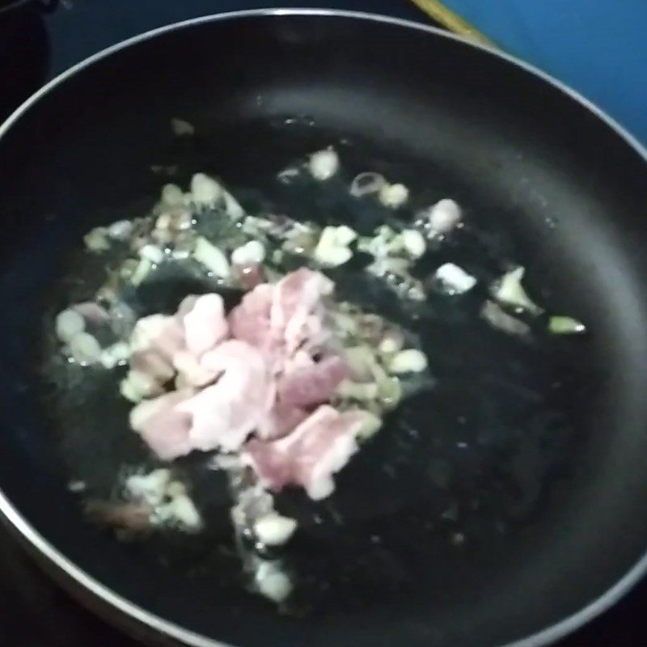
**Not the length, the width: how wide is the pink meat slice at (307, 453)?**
0.027 m

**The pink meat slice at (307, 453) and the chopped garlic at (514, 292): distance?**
0.123 m

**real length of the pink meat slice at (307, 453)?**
0.041 m

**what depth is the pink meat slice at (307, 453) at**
0.516 m

